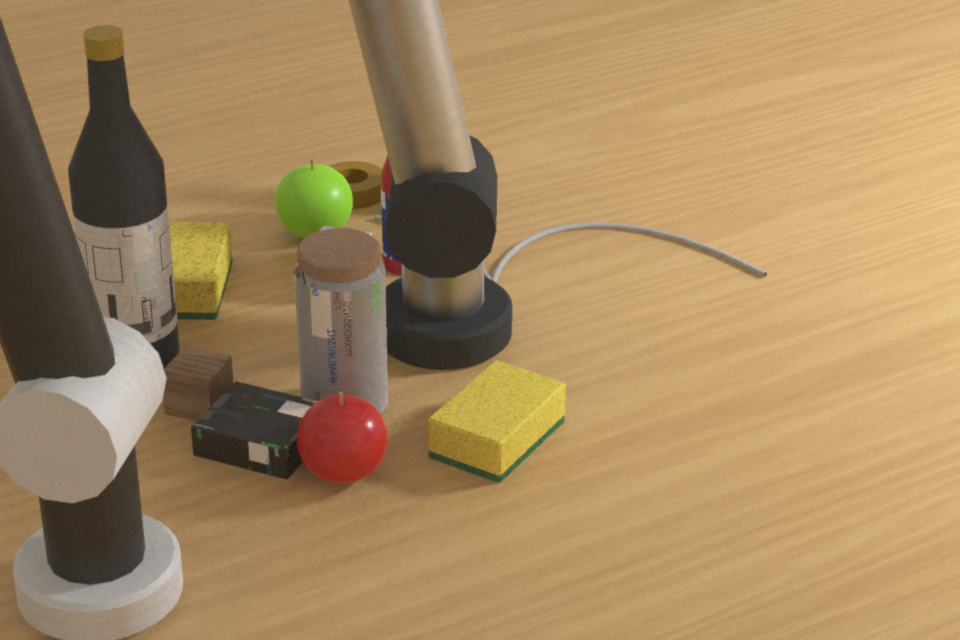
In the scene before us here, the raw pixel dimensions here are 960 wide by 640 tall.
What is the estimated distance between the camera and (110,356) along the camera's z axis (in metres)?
1.38

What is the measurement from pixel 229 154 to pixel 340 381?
0.52 metres

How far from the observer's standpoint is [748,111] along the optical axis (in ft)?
7.14

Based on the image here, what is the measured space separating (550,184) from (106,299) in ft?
1.74

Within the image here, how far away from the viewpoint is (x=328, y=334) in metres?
1.61

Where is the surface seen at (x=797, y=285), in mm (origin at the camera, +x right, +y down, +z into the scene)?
(286, -31, 1864)

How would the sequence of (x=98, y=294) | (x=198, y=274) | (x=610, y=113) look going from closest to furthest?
(x=98, y=294) → (x=198, y=274) → (x=610, y=113)

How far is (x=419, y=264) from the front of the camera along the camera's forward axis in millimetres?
1695

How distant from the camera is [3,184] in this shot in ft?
4.22

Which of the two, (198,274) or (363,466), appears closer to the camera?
(363,466)

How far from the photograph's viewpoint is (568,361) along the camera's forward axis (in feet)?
5.75

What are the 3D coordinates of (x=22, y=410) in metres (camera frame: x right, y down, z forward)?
(-0.299, 0.059, 1.349)

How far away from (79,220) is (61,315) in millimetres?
327

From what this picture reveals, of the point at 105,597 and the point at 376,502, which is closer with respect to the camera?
the point at 105,597

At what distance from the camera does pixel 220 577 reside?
149.9 cm

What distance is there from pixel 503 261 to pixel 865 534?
484 mm

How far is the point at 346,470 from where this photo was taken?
1.57 metres
